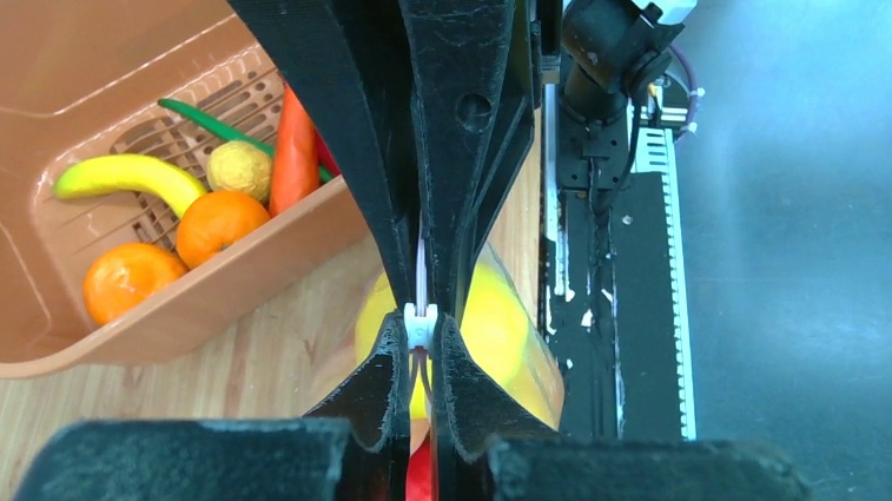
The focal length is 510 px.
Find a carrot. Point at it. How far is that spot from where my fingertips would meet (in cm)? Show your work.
Where the fingertips would meet: pixel (422, 325), depth ≈ 14.9 cm
Carrot: pixel (296, 155), depth ≈ 42.8 cm
Ahead = object depth − fingertip depth = 42.8 − 14.9 = 27.9 cm
Right of the fingertips ≈ -10.9 cm
Down from the fingertips ≈ -11.1 cm
Total distance = √(ahead² + right² + down²) = √(27.9² + (-10.9)² + (-11.1)²) = 31.9 cm
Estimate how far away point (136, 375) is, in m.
0.452
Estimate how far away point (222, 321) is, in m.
0.418
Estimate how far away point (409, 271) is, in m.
0.144
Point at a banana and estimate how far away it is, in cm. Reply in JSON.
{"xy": [132, 176], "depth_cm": 43.9}
